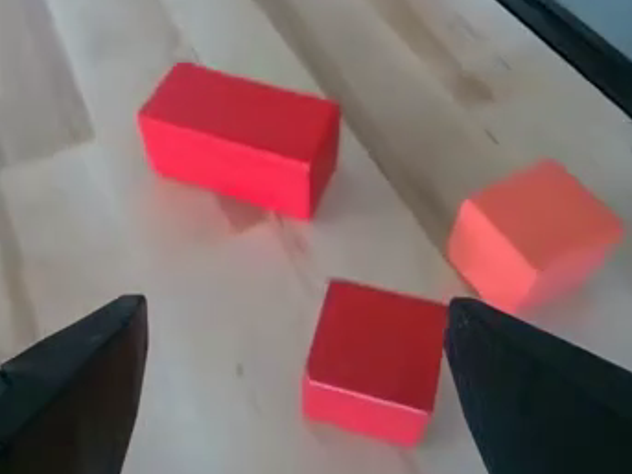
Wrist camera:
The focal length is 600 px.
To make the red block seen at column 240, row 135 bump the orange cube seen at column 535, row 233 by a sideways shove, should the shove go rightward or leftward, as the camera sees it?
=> rightward
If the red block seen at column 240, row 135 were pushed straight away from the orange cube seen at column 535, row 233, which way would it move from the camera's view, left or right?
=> left
